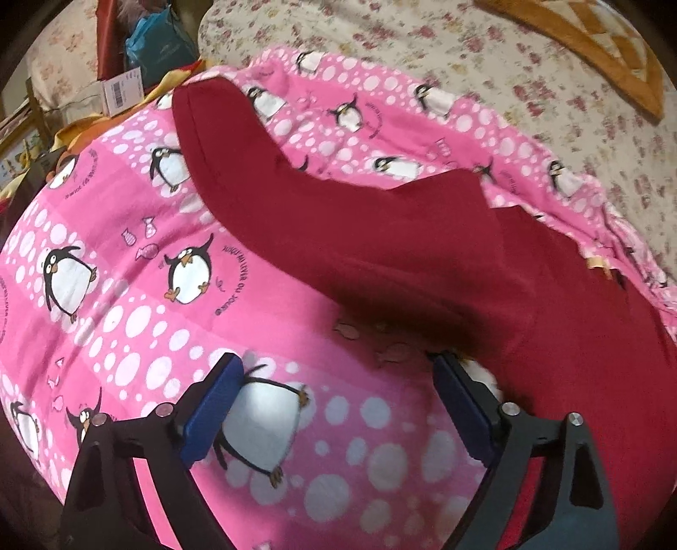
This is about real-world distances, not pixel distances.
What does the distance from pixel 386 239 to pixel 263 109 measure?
9.06 inches

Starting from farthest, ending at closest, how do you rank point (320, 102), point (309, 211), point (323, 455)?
point (320, 102)
point (309, 211)
point (323, 455)

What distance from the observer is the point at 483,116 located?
230 millimetres

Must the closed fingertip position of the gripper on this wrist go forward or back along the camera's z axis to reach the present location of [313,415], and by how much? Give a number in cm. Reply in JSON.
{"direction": "back", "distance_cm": 3.0}

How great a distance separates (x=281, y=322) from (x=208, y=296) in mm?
56

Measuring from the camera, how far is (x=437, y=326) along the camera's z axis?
121mm

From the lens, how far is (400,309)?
0.410 ft

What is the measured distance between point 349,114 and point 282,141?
0.104m

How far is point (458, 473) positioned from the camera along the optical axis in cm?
8.6

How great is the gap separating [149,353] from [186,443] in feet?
0.295

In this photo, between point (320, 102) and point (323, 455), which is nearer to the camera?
point (323, 455)

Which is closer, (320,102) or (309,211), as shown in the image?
(309,211)

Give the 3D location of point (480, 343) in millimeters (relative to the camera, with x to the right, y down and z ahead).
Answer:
(72, 30, 117)

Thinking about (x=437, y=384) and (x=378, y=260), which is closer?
(x=437, y=384)

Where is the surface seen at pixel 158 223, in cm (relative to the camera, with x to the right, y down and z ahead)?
(-14.5, -4.8, 16.9)

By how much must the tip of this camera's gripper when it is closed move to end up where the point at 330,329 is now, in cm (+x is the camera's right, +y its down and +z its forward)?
(-0.4, -1.2, 0.1)

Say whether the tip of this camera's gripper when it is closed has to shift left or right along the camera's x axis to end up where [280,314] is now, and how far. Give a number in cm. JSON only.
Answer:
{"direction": "left", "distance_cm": 3.1}

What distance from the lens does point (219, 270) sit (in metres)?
0.162

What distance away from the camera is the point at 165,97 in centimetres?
18.7

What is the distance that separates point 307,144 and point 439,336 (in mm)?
240

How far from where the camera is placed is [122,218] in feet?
0.479

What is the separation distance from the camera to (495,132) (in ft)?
0.761

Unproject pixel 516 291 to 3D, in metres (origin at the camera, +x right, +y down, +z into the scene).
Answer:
(0.105, 0.004, 0.129)

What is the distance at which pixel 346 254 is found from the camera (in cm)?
14.7

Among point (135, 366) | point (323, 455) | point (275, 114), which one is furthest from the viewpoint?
point (275, 114)

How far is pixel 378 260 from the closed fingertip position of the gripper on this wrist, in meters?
0.054

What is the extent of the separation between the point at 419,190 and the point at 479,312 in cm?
9.9
